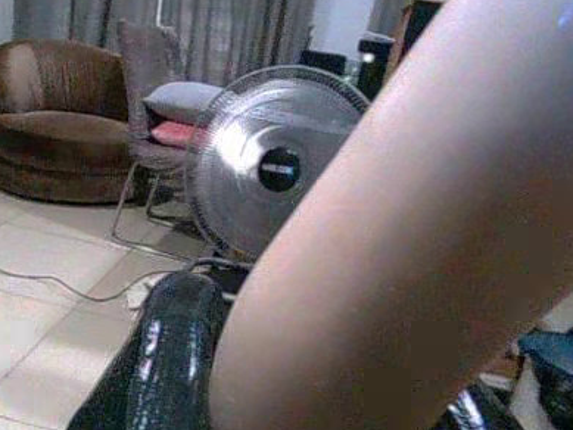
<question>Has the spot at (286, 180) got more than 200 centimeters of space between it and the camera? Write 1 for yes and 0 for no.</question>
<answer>0</answer>
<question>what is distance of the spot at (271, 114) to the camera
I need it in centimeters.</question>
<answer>The camera is 124.0 centimeters from the spot at (271, 114).</answer>
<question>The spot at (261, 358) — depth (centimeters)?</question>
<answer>Roughly 5.8 centimeters.</answer>
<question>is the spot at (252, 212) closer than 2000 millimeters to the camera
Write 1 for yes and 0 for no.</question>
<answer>1</answer>
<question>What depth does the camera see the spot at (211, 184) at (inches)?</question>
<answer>I'd say 49.0 inches.</answer>
